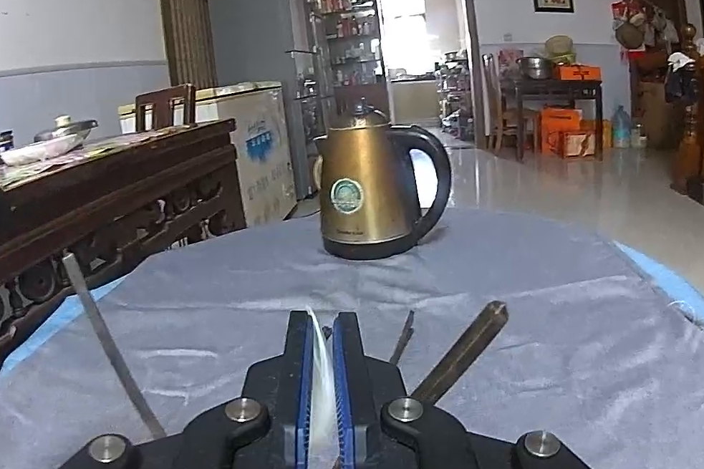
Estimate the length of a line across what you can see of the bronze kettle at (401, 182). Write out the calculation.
Actual span ≈ 19.9 cm
Edge pixels: (319, 186), (451, 181)
Span in pixels = sqrt((451 - 319)^2 + (186 - 181)^2) = 132 px
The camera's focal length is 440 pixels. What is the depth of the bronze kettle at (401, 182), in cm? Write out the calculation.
Distance from the camera = focal length * actual span / span in pixels = 440 * 19.9 / 132 = 66.3 cm
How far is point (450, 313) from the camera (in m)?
0.481
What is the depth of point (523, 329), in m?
0.420
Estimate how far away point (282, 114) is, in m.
2.851
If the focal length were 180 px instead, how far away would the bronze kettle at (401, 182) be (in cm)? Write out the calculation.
Distance from the camera = focal length * actual span / span in pixels = 180 * 19.9 / 132 = 27.1 cm
